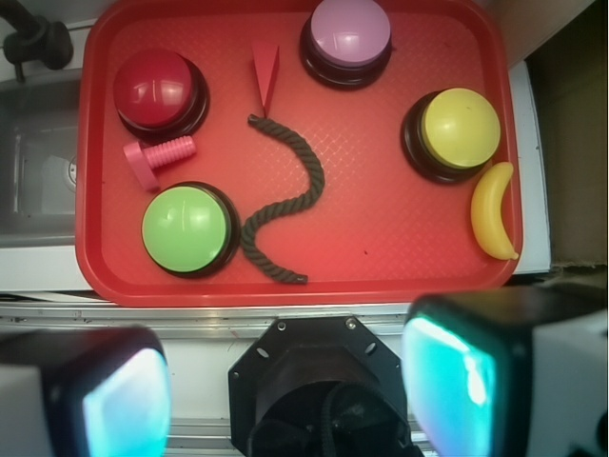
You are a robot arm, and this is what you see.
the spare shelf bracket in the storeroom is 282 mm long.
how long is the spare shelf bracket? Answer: the spare shelf bracket is 282 mm long.
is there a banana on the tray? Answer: yes, there's a yellow banana near the right edge of the tray.
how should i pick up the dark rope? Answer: pinch it near the middle and lift slowly, since it's floppy and the ends will hang down.
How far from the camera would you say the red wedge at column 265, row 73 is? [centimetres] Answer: 26.5
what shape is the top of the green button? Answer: round and domed
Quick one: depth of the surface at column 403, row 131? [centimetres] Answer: 28.5
